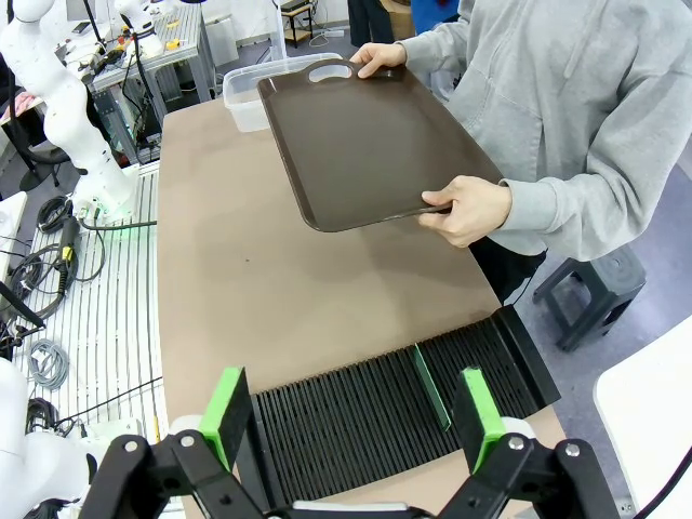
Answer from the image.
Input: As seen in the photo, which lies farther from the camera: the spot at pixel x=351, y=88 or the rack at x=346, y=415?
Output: Farther: the spot at pixel x=351, y=88
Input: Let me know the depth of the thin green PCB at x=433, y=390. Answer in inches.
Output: The depth is 20.9 inches.
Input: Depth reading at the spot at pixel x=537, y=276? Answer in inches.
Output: Approximately 65.8 inches.
